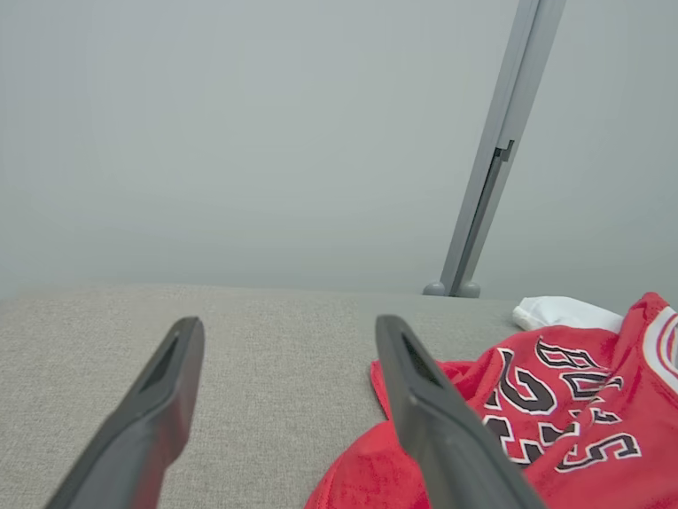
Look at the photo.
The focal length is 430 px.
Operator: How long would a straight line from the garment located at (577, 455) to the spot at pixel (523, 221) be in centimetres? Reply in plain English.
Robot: The vector from the garment located at (577, 455) to the spot at pixel (523, 221) has a length of 59.2 cm.
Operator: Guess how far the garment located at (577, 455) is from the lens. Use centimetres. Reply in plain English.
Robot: From where the picture was taken, the garment located at (577, 455) is about 28.6 cm away.
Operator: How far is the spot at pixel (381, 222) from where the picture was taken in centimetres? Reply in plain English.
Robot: The camera sees the spot at pixel (381, 222) at a depth of 77.3 cm.
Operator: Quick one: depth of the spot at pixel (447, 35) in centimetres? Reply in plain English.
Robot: The spot at pixel (447, 35) is at a depth of 66.2 cm.
